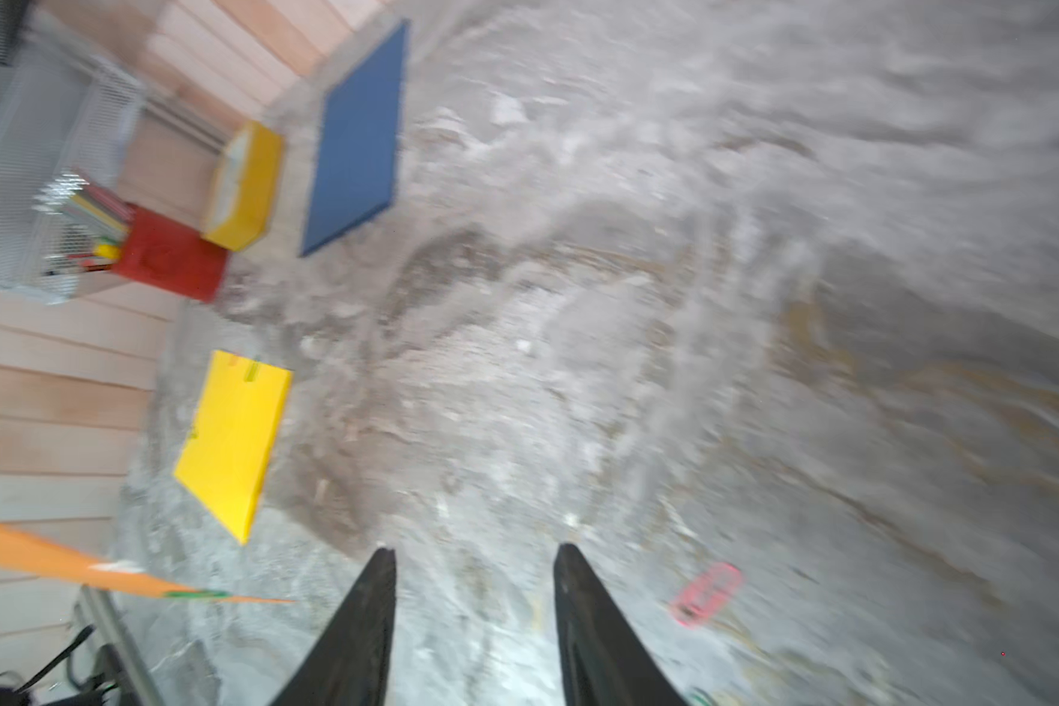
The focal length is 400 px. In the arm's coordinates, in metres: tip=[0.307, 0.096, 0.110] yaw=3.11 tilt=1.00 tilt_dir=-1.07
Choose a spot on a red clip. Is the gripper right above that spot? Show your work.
Red clip: pixel (707, 594)
Where the gripper would land: (631, 539)
Offset right in the image: about 0.027 m
Offset up in the image: about -0.016 m
Image right, in the arm's axes = (cos(yaw), sin(yaw)) = (cos(3.11), sin(3.11)) = (-1.000, 0.032)
Image up, in the arm's axes = (-sin(yaw), cos(yaw)) = (-0.032, -1.000)
Move = offset right * image right + offset up * image up = 0.027 * (-1.000, 0.032) + (-0.016) * (-0.032, -1.000) = (-0.026, 0.017) m
New position = tip + move = (0.307, 0.096) + (-0.026, 0.017) = (0.281, 0.113) m
Distance to move = sqrt((-0.026)^2 + 0.017^2) = 0.031 m
Lined up (within 0.02 m)? 0.031 >= 0.02, so no
